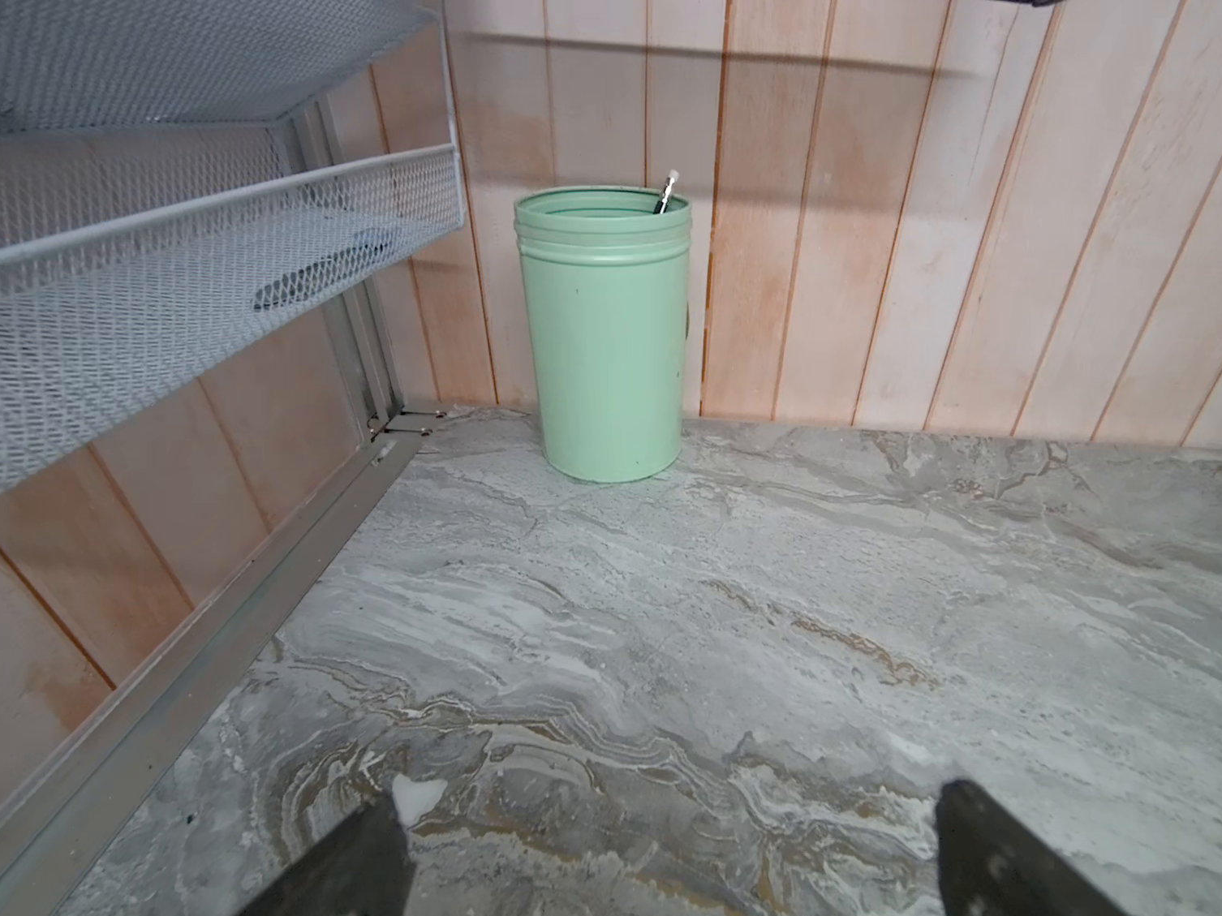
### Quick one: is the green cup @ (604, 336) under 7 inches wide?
yes

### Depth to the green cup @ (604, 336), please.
Its depth is about 32.8 centimeters.

